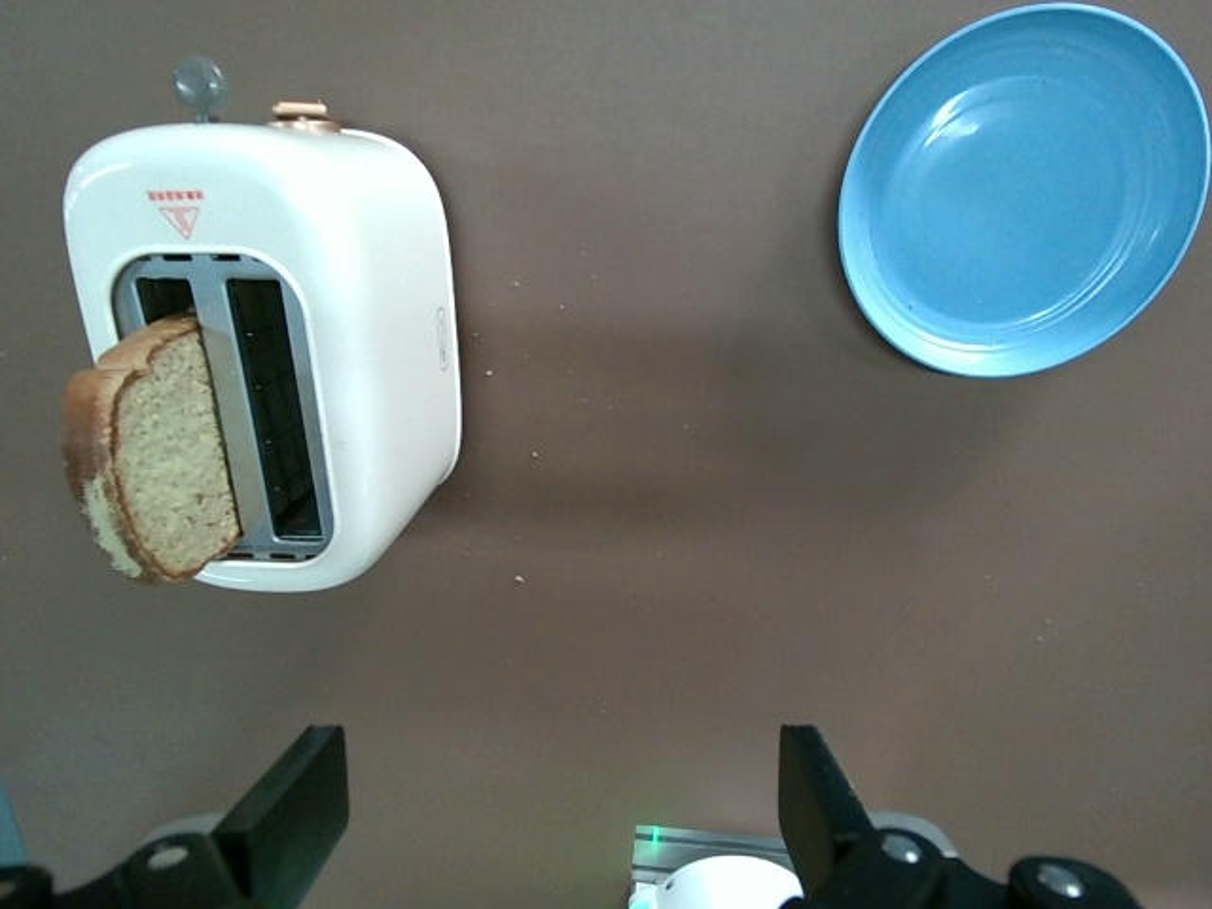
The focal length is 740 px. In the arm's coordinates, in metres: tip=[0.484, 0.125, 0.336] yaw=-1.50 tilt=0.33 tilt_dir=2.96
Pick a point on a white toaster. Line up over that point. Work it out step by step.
White toaster: at (360, 283)
Spot straight below the gripper: (639, 348)
Offset right in the image ≈ -0.118 m
Offset up in the image ≈ 0.069 m
Image right, in the arm's axes = (cos(yaw), sin(yaw)) = (cos(-1.50), sin(-1.50)) = (0.071, -0.997)
Image up, in the arm's axes = (-sin(yaw), cos(yaw)) = (0.997, 0.071)
Move = offset right · image right + offset up · image up = -0.118 · (0.071, -0.997) + 0.069 · (0.997, 0.071) = (0.060, 0.123) m
New position = tip + move = (0.484, 0.125) + (0.060, 0.123) = (0.544, 0.248) m
Distance to move = √(0.060² + 0.123²) = 0.137 m
Lined up before the move (within 0.02 m)? 0.137 ≥ 0.02, so no
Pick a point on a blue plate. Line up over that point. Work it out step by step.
Blue plate: at (1025, 186)
Spot straight below the gripper: (639, 348)
Offset right in the image ≈ 0.227 m
Offset up in the image ≈ 0.098 m
Image right, in the arm's axes = (cos(yaw), sin(yaw)) = (cos(-1.50), sin(-1.50)) = (0.071, -0.997)
Image up, in the arm's axes = (-sin(yaw), cos(yaw)) = (0.997, 0.071)
Move = offset right · image right + offset up · image up = 0.227 · (0.071, -0.997) + 0.098 · (0.997, 0.071) = (0.114, -0.219) m
New position = tip + move = (0.484, 0.125) + (0.114, -0.219) = (0.598, -0.094) m
Distance to move = √(0.114² + (-0.219)²) = 0.247 m
Lined up before the move (within 0.02 m)? 0.247 ≥ 0.02, so no
